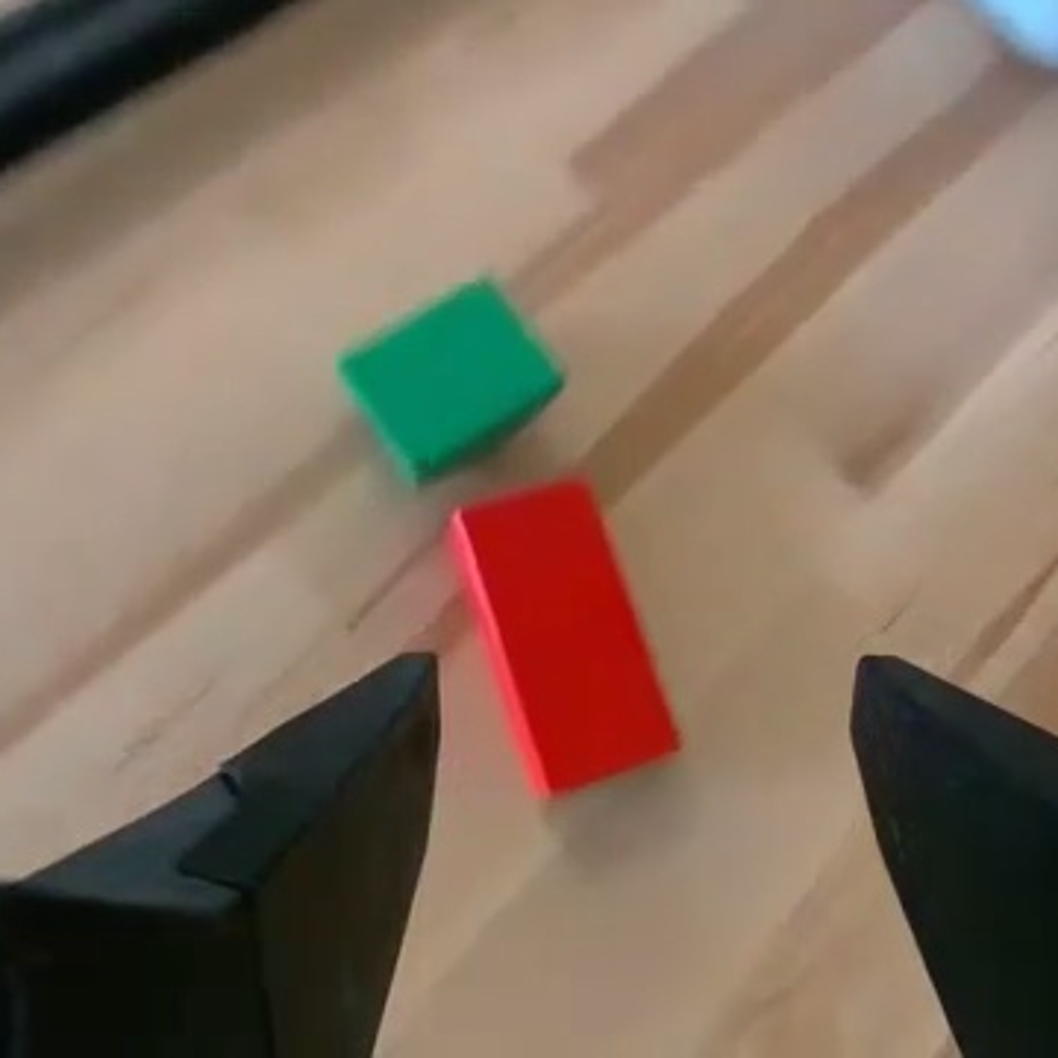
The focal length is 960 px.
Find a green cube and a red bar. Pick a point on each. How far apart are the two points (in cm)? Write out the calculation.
Green cube: at (448, 377), depth ≈ 19.6 cm
Red bar: at (562, 639), depth ≈ 19.3 cm
Offset across the image ≈ 5.8 cm
Depth offset = 19.6 - 19.3 = 0.3 cm
Straight-line distance = √(offset across the image² + depth offset²) = √(5.8² + 0.3²) = 5.8 cm
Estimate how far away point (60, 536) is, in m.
0.19
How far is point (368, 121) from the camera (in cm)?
22.8
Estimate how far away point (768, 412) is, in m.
0.23
